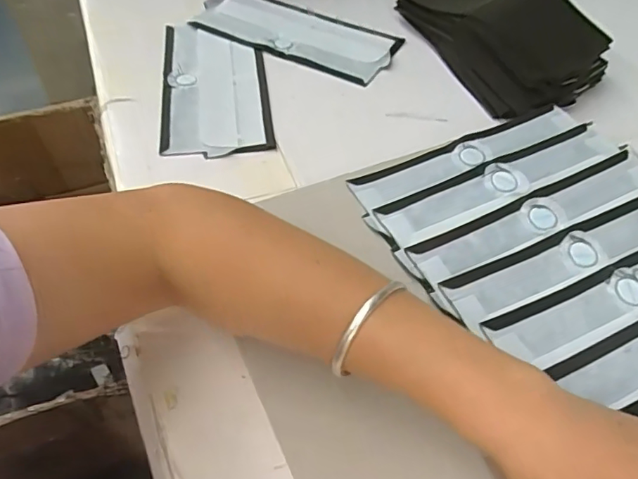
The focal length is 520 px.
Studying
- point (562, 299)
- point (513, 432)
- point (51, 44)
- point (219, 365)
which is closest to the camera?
point (513, 432)

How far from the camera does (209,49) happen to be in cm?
60.2

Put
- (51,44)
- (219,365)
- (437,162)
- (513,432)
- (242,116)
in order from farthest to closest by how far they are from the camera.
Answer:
1. (51,44)
2. (242,116)
3. (437,162)
4. (219,365)
5. (513,432)

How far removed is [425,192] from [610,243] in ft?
0.48

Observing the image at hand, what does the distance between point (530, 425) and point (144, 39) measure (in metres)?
0.74

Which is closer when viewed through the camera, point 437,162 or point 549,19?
point 437,162

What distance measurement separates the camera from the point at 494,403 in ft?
0.80

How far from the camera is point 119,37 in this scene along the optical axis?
77.9cm

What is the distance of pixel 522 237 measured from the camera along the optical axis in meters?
0.40

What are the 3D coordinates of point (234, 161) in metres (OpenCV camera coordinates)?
(-0.079, -0.072, 0.493)

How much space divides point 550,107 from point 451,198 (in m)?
0.16

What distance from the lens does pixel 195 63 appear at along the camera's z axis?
567 millimetres

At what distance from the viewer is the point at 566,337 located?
346mm

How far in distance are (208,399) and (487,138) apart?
33.3 cm

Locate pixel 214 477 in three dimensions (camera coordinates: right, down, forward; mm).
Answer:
(-59, 135, 288)

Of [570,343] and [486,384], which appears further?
[570,343]

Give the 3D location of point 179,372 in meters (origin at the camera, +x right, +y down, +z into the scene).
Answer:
(-0.088, 0.085, 0.326)

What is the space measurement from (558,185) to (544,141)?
5.7 centimetres

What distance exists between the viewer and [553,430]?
240 mm

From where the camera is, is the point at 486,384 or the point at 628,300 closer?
the point at 486,384

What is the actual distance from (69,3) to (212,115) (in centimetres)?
106.7

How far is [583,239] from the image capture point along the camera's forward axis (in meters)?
0.39

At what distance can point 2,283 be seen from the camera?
228 mm
